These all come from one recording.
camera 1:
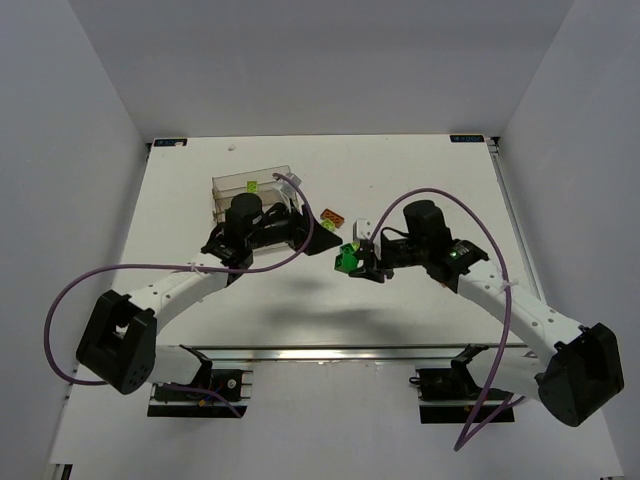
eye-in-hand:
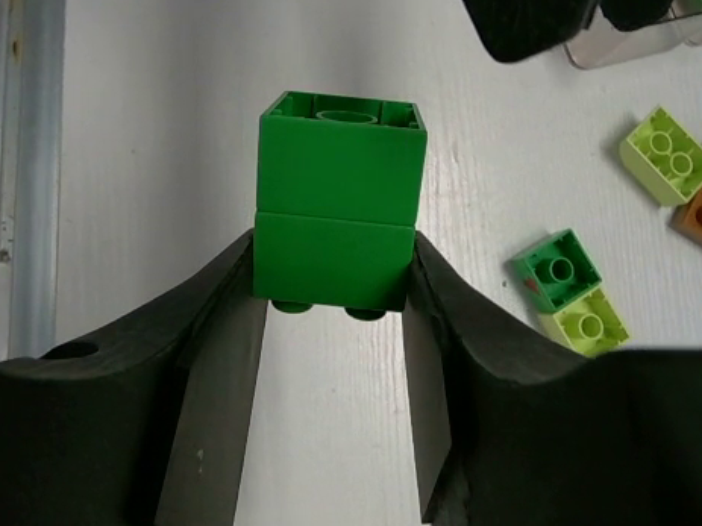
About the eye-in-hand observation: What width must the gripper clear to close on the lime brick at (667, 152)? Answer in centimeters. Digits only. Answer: 4.8
